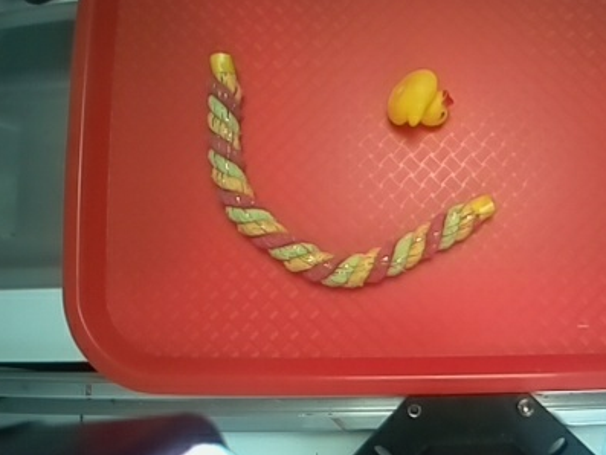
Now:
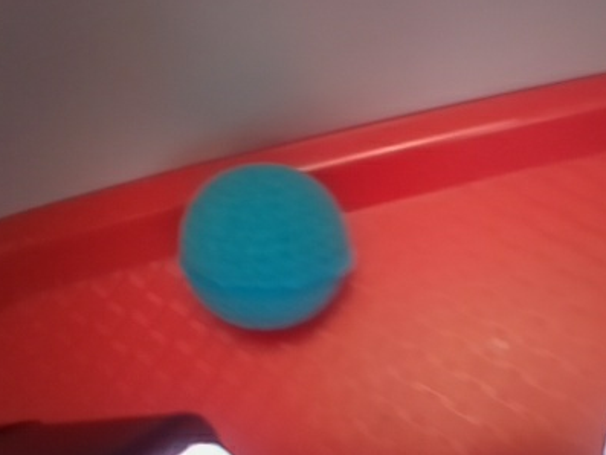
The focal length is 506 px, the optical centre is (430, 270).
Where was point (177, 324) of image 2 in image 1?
out of view
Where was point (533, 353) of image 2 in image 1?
out of view
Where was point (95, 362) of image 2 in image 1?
out of view
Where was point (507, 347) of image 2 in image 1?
out of view
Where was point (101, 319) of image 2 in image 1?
out of view
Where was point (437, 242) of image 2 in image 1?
out of view
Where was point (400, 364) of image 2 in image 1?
out of view
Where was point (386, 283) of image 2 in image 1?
out of view
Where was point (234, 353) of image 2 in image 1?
out of view
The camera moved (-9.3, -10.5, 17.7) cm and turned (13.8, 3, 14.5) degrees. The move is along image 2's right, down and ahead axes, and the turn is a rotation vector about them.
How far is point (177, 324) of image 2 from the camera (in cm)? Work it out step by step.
In image 1: out of view, so can't triangulate
Depth ≈ 14.6 cm
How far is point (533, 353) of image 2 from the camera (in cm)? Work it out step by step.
In image 1: out of view, so can't triangulate
Depth ≈ 14.4 cm
